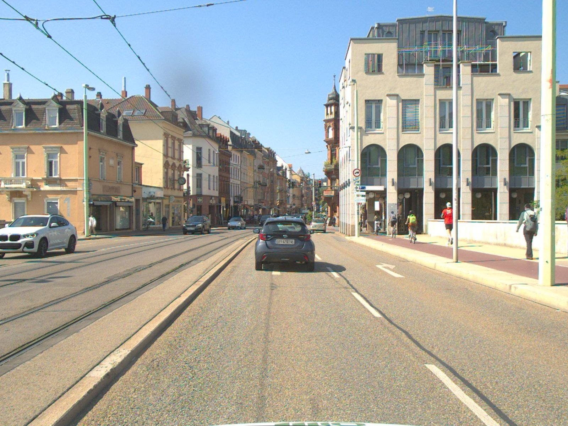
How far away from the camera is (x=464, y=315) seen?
364 inches

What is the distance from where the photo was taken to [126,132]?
56.0 m

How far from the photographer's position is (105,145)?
50755 mm

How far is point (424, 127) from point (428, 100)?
2.01 m

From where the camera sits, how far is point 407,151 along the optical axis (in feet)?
147

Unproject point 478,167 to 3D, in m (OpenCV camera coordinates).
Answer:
(15.13, -3.38, 44.42)

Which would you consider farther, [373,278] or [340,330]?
[373,278]

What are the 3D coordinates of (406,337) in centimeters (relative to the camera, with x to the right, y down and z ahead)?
(160, 155, 748)

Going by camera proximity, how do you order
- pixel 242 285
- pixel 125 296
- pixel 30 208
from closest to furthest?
pixel 125 296 → pixel 242 285 → pixel 30 208

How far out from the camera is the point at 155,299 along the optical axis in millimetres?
10099

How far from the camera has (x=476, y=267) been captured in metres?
15.7

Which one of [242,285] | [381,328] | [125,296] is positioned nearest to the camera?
[381,328]

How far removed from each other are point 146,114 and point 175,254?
4699cm

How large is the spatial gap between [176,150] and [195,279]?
59.4 metres

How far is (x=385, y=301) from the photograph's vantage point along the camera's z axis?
10.7 m

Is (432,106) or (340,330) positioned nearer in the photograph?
(340,330)

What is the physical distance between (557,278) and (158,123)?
58.3 m

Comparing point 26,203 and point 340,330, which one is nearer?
point 340,330

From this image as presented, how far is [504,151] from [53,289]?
39.2 meters

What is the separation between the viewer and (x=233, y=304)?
1015 centimetres

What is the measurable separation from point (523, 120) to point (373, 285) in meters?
36.3

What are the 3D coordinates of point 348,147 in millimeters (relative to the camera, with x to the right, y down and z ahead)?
(5310, -5124, 47314)

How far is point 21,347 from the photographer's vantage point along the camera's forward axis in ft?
21.5
